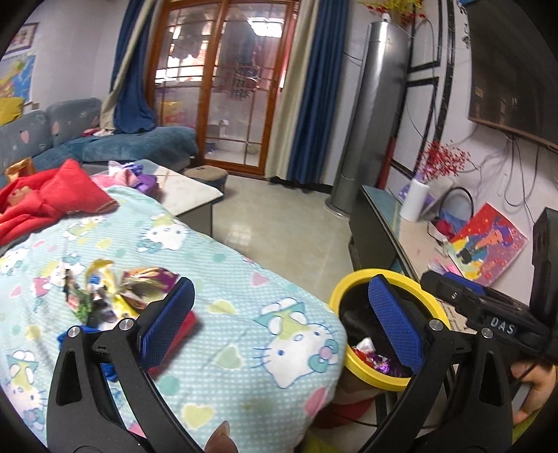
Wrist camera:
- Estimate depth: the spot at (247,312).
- 0.24 meters
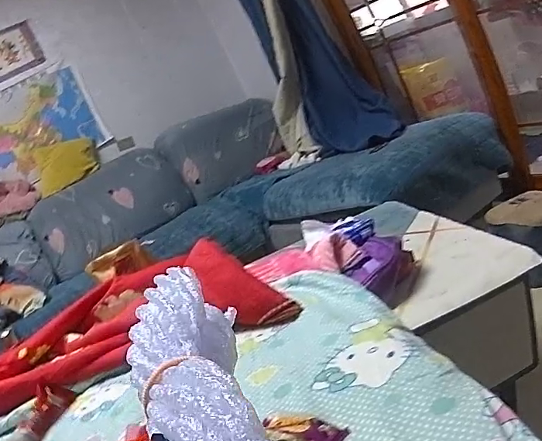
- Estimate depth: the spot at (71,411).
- 0.59 meters
